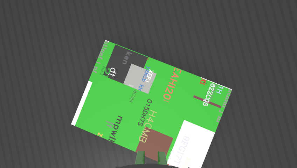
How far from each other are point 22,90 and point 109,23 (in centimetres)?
19.2

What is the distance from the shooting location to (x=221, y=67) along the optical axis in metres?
0.277

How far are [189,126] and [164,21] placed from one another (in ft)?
0.580

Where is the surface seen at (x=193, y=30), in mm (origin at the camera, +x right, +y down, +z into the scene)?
(75, -90, 281)

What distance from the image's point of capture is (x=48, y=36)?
0.295 metres

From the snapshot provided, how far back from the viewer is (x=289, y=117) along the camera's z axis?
26.9 centimetres

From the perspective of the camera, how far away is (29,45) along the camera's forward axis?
0.297m

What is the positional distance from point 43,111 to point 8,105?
0.217 ft

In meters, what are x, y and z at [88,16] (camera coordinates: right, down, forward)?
(-0.104, -0.119, 0.292)

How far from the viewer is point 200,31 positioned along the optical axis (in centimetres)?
28.1

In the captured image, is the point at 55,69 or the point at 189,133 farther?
the point at 55,69

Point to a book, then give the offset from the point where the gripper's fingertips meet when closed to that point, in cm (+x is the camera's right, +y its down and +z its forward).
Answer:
[151,107], offset (0.2, -3.6, 9.4)

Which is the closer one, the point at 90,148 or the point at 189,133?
the point at 189,133

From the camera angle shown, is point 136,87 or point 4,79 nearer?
point 136,87

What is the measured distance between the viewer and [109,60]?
0.827ft

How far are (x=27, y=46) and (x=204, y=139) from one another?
0.334 metres

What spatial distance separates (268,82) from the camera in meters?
0.272

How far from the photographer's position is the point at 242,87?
0.899 ft
